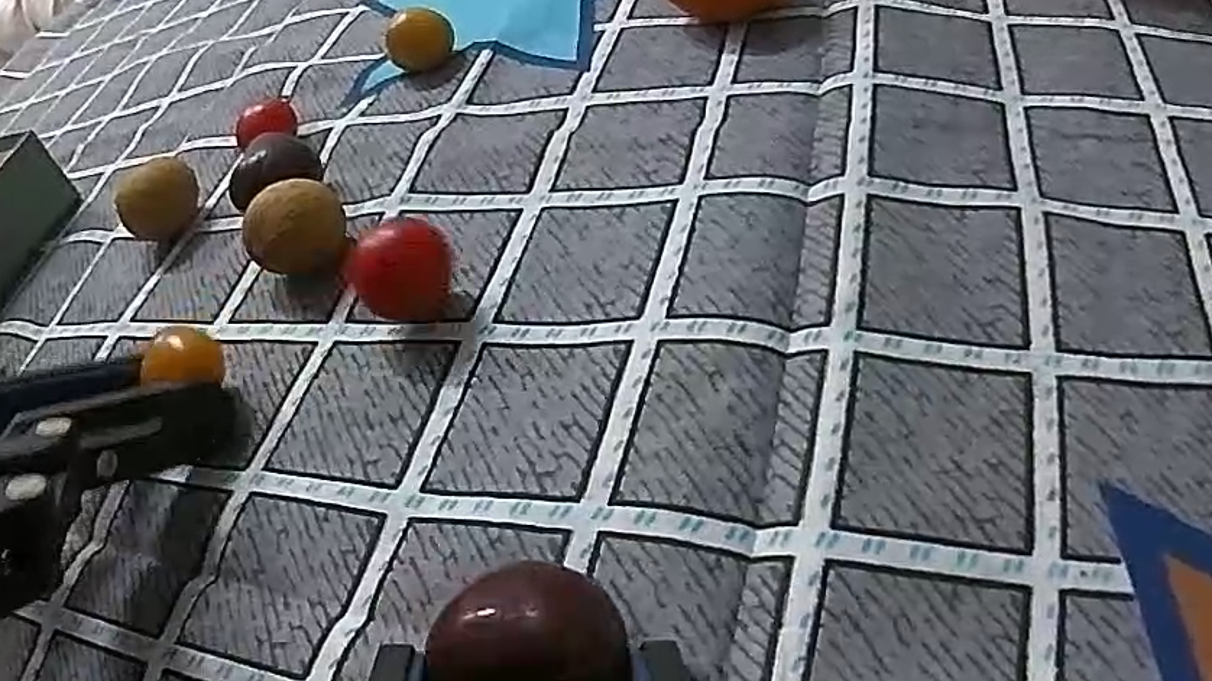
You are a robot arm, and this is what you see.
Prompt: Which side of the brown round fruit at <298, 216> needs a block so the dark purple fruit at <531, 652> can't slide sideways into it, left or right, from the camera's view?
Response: right

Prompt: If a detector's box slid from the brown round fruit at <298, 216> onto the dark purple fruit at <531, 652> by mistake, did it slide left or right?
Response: right

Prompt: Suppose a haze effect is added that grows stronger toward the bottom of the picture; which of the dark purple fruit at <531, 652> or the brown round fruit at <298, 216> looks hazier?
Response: the dark purple fruit

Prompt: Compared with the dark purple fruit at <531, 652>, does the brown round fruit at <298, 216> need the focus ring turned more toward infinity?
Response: yes

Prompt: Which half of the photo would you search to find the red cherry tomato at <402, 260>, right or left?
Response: left

